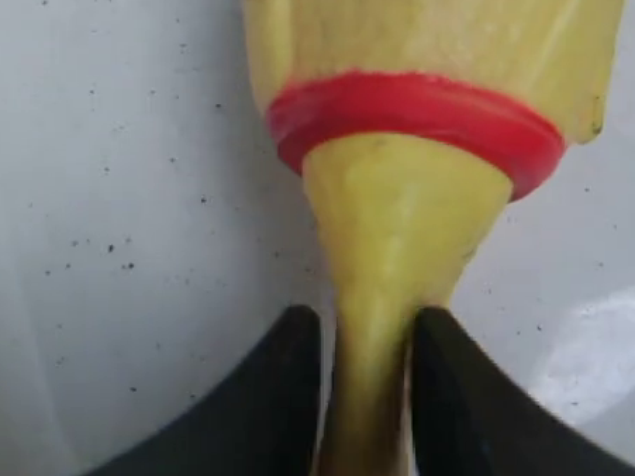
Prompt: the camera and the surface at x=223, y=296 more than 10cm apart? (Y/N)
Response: Y

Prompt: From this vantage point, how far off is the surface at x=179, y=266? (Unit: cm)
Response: 18.2cm

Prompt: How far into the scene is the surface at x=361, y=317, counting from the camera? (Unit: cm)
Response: 11.5cm

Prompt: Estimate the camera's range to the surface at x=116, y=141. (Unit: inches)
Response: 7.5in

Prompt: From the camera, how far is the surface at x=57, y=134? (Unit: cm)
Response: 19.1cm

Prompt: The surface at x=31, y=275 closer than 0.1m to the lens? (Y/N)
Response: N

